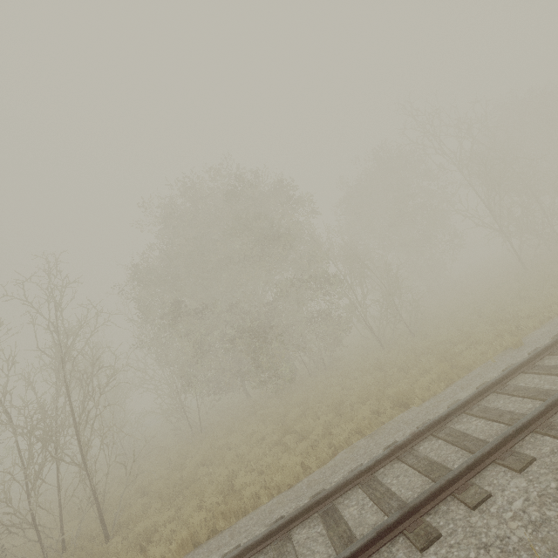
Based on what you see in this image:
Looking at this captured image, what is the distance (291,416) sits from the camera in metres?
12.3

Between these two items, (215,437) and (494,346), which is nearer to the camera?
(494,346)

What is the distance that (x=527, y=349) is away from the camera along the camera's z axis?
320 inches

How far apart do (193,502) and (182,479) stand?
13.3 ft

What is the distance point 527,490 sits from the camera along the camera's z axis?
4031mm

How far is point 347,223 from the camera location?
3306 centimetres

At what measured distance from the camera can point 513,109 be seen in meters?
30.4

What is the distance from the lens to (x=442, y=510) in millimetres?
4320

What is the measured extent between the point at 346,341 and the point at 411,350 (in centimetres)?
1232

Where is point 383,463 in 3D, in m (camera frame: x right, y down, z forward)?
(2.21, 3.91, 5.91)

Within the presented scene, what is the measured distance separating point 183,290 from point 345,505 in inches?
625

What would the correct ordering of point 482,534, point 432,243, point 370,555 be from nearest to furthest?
point 482,534
point 370,555
point 432,243

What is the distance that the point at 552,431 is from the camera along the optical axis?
4746 mm

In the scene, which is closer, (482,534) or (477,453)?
(482,534)

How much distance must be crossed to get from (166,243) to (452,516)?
18.8 meters

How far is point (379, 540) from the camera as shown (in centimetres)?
419

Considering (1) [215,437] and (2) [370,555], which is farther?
(1) [215,437]

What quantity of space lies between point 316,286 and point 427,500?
14.4 meters

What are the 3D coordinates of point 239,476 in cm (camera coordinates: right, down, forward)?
(-133, 663, 937)

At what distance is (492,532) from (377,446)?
3442 millimetres

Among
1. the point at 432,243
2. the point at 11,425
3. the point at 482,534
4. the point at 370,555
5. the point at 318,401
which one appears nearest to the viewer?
the point at 482,534

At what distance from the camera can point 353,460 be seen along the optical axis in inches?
273
